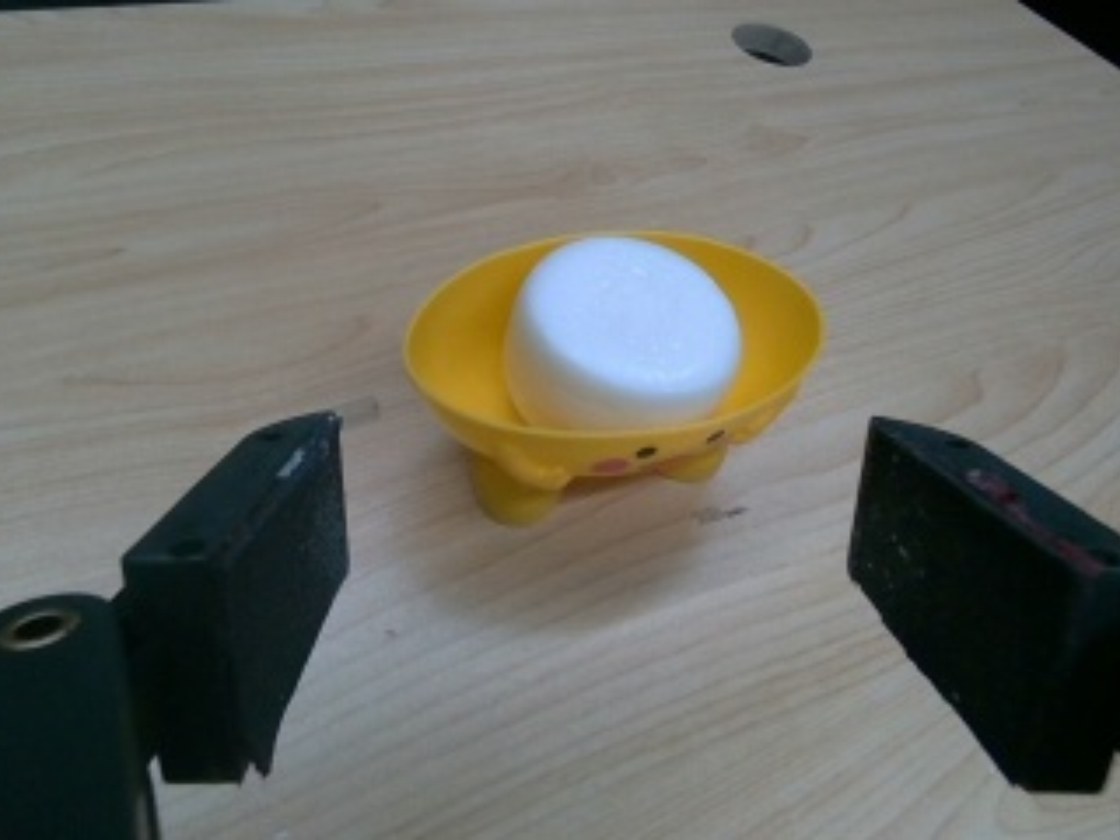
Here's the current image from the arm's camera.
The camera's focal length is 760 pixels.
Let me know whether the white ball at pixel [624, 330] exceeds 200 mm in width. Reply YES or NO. NO
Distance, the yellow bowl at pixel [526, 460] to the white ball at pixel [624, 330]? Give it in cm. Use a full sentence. distance from the yellow bowl at pixel [526, 460] to the white ball at pixel [624, 330] is roughly 4.3 cm
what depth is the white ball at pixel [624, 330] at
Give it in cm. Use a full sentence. The white ball at pixel [624, 330] has a depth from the camera of 20.2 cm.
